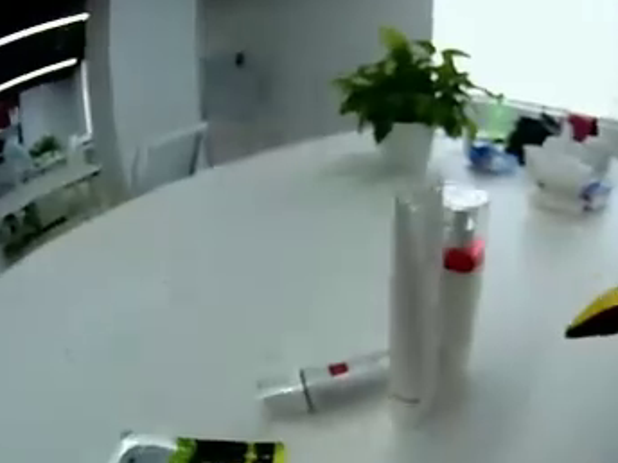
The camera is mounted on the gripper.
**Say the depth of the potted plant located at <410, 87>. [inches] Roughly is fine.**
35 inches

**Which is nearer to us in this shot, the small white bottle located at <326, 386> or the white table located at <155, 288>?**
The small white bottle

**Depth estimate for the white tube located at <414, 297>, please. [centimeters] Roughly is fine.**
21 centimeters

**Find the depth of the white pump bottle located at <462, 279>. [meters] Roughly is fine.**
0.24 meters

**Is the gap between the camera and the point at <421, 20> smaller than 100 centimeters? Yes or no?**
No

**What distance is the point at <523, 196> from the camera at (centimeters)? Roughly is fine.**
76 centimeters

